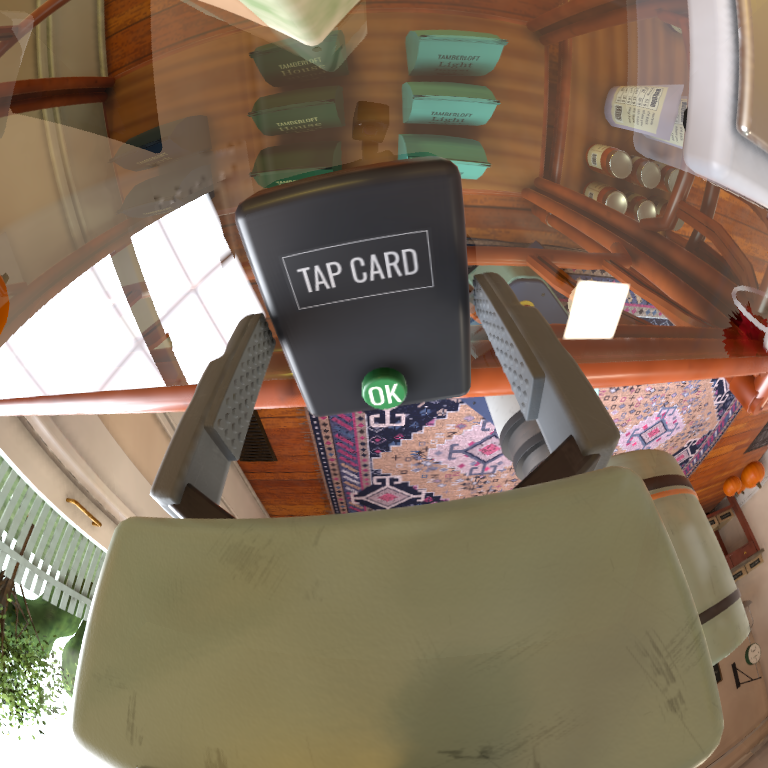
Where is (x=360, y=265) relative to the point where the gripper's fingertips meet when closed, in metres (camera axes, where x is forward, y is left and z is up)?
(-0.022, 0.002, 0.010)

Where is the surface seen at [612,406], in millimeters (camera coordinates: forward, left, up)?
(1245, -948, -93)

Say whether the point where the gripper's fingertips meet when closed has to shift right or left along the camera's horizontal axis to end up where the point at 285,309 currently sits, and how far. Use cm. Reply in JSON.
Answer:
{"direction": "left", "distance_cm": 2.9}

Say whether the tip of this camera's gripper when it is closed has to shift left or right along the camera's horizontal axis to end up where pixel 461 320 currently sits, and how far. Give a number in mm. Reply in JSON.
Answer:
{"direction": "right", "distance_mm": 34}

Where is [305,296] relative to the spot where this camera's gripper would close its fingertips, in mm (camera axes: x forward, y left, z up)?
(-15, 21, 1)

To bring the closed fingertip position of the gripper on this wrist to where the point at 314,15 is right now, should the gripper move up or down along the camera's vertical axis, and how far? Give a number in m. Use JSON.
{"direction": "up", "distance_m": 0.067}

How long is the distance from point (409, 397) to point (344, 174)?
9.2 centimetres

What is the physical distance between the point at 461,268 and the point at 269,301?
6.8 cm

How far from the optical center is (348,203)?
96mm

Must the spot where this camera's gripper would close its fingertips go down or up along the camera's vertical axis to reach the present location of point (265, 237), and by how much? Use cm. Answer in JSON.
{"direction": "up", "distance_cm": 1.8}

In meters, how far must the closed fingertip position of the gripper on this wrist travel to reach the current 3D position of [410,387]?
0.04

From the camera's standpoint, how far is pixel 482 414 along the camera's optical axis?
2.894 ft

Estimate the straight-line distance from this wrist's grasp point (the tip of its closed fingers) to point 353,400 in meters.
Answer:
0.04

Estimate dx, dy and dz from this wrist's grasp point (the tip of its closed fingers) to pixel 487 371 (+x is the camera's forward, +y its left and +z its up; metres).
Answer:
(0.047, -0.060, -0.022)

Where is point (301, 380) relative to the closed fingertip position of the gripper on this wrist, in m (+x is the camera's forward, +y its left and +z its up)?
(0.010, 0.028, -0.027)

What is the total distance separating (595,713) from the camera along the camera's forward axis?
19 mm

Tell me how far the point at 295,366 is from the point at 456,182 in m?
0.09

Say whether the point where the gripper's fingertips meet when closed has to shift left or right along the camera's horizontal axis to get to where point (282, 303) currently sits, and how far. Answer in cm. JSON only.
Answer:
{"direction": "left", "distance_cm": 3.0}

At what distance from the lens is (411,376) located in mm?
142

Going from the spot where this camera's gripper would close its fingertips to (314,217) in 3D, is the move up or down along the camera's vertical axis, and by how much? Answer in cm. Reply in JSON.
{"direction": "up", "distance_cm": 2.3}
